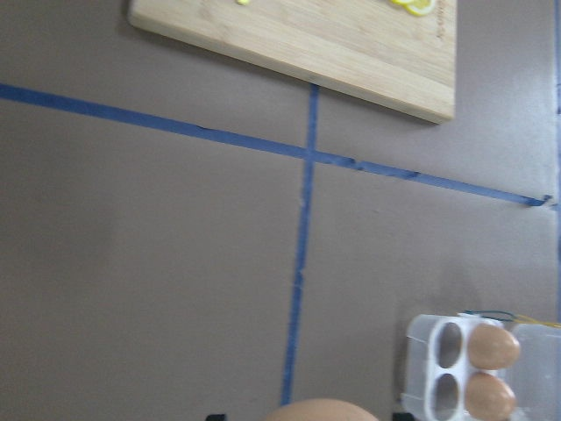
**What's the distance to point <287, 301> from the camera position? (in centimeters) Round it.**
About 34 cm.

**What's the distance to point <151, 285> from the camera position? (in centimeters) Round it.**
About 29 cm.

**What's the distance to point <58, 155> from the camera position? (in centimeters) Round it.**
About 27 cm.

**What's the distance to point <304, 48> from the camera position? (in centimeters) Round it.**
About 35 cm.

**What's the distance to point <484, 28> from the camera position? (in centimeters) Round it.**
About 50 cm.

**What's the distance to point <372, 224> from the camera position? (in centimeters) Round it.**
About 39 cm.

